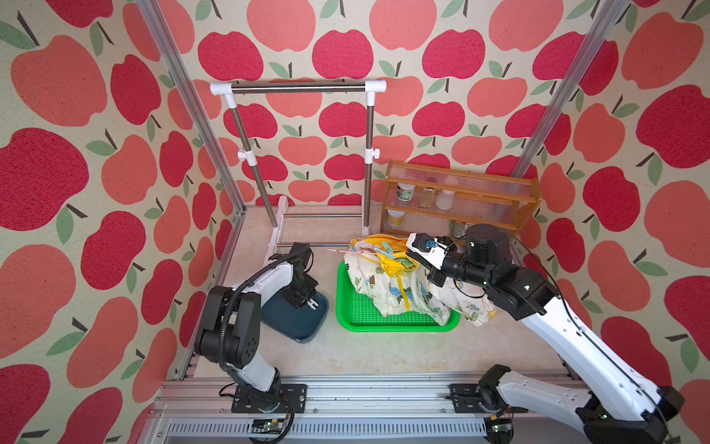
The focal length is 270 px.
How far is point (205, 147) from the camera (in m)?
0.996
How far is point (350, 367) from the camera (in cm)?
81.0
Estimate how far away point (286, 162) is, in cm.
110.1
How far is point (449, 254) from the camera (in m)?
0.572
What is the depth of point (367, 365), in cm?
81.1
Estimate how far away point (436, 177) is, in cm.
96.2
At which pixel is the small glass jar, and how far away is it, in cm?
(428, 192), 97.0 cm
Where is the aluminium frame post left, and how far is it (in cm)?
(219, 155), 103.8 cm
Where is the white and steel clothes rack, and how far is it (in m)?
(246, 154), 0.820 m
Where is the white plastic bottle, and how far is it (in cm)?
(445, 198), 100.8 cm
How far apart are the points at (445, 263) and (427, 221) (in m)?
0.636
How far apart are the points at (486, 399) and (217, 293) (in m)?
0.671
